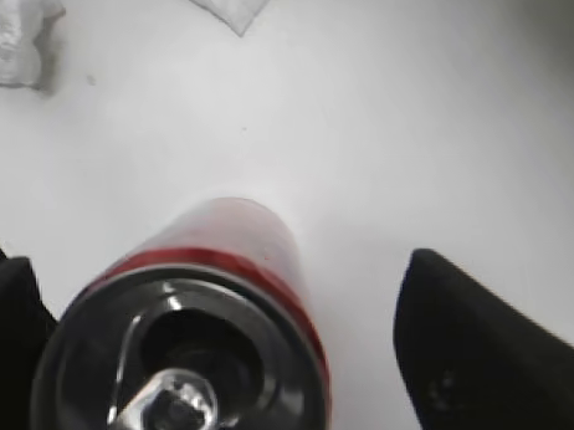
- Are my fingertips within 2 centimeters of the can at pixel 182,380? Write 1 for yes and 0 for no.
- 0
